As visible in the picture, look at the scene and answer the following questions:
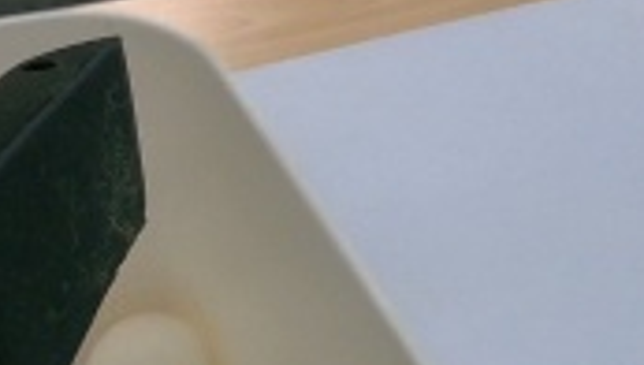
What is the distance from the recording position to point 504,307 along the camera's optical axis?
340 mm

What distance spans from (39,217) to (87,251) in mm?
11

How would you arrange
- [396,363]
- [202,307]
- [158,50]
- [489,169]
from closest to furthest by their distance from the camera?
[396,363] < [158,50] < [202,307] < [489,169]

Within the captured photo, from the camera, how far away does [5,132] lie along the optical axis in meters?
0.080

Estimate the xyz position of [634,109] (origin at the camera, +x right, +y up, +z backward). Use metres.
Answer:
(0.177, 0.041, -0.438)

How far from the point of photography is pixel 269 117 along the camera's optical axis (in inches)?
15.77

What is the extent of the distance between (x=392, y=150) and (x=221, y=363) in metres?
0.159

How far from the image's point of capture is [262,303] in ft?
0.711

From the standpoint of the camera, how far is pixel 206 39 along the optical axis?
0.467m

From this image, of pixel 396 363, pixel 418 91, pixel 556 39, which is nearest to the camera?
pixel 396 363

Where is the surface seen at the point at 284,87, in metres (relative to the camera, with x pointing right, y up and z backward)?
(-0.018, 0.049, -0.416)

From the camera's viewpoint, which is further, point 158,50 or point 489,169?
point 489,169

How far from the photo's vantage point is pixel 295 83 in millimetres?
420

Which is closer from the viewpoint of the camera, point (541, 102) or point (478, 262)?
point (478, 262)

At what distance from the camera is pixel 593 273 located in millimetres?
357

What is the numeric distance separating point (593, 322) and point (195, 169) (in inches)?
7.89

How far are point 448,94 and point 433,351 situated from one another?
0.157m

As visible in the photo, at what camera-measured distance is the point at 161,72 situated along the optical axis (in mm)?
214

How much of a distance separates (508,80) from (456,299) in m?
0.154

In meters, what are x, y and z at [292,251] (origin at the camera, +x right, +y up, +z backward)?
(-0.006, -0.016, -0.189)

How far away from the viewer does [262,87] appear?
16.29 inches

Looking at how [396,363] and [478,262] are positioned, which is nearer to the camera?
[396,363]

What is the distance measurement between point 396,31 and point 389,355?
1.177 ft
